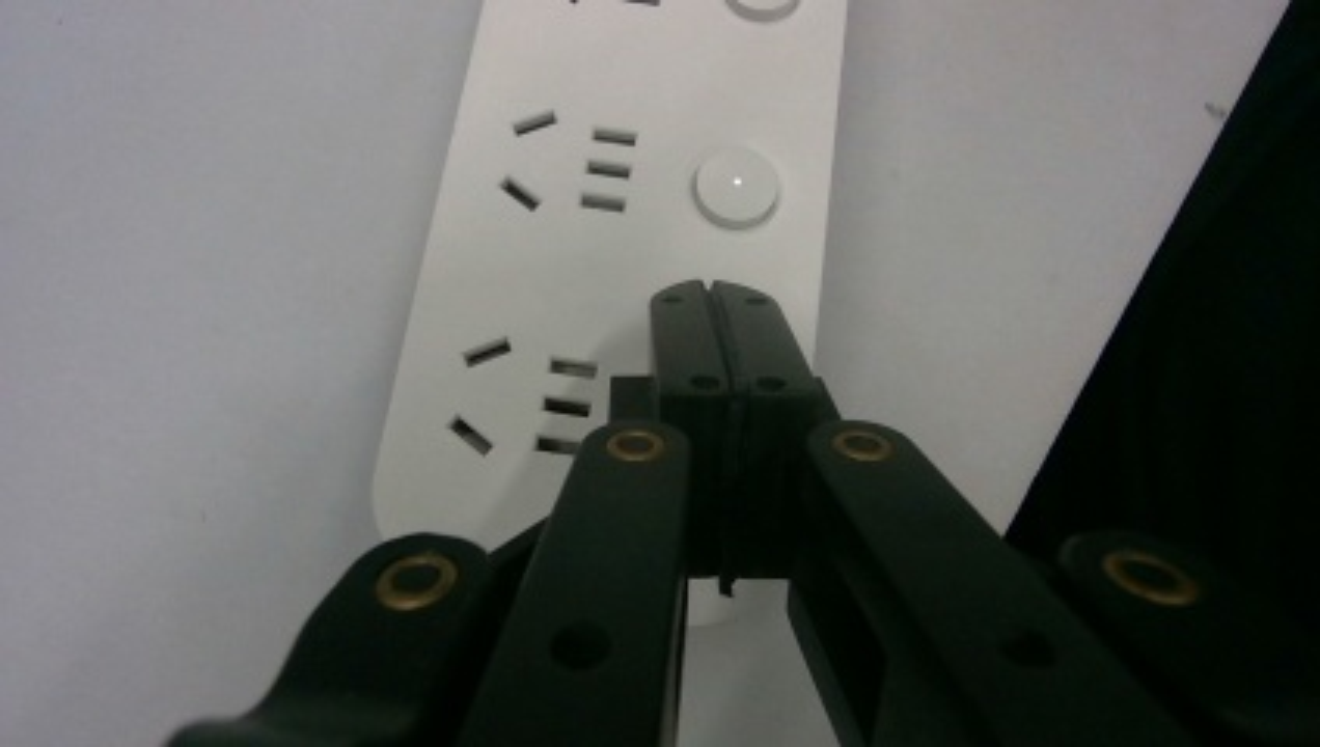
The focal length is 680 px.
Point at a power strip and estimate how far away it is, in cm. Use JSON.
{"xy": [633, 178], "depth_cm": 12.1}
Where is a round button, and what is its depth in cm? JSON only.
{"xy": [736, 182], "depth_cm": 12.0}
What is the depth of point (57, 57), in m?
0.16
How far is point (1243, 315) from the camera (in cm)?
15.1
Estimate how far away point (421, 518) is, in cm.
10.8
